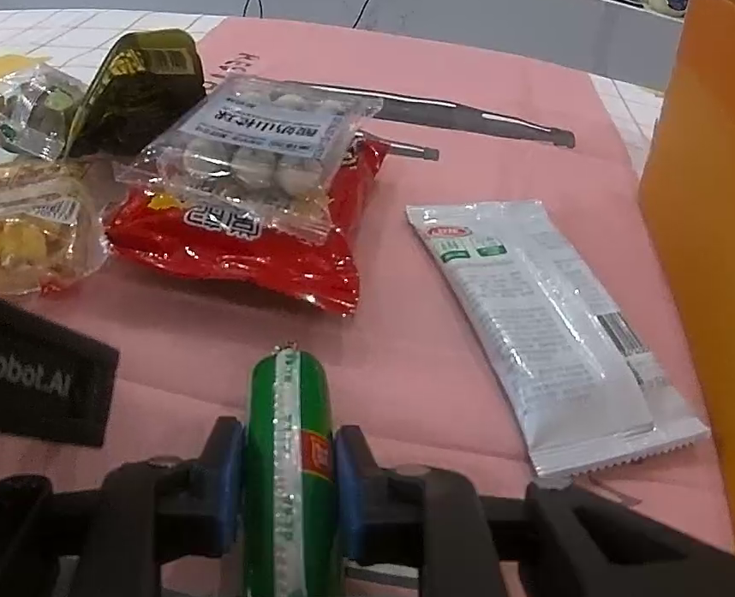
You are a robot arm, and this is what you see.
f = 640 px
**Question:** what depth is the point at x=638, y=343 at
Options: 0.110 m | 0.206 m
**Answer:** 0.206 m

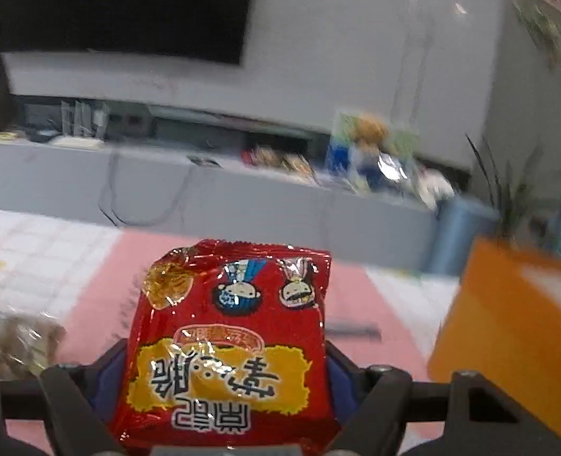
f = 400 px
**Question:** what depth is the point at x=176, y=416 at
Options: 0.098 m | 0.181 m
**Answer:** 0.098 m

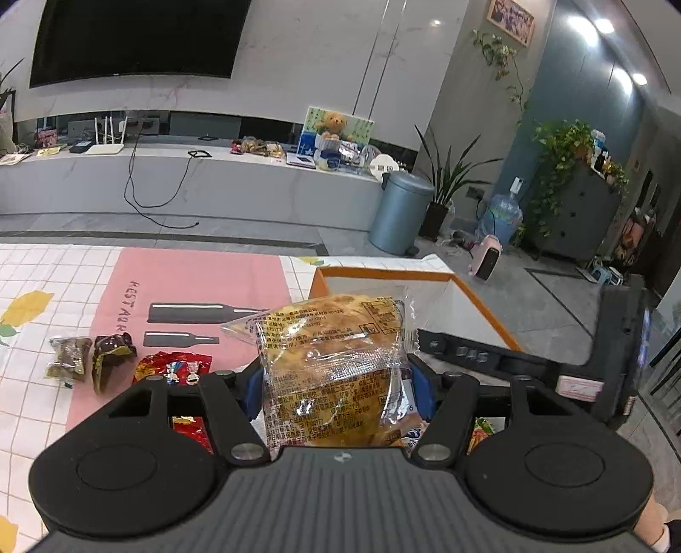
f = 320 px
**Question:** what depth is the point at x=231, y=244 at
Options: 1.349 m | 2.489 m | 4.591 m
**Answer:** 1.349 m

